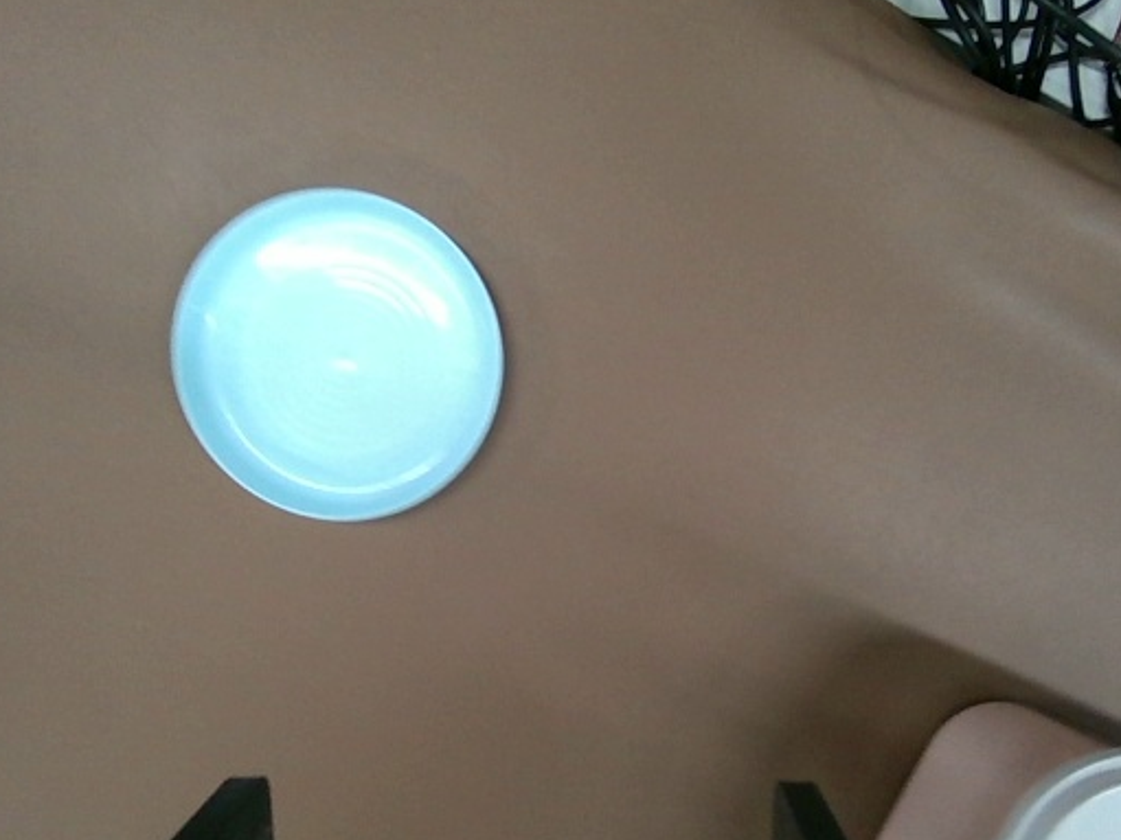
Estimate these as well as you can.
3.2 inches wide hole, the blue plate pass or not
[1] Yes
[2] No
2
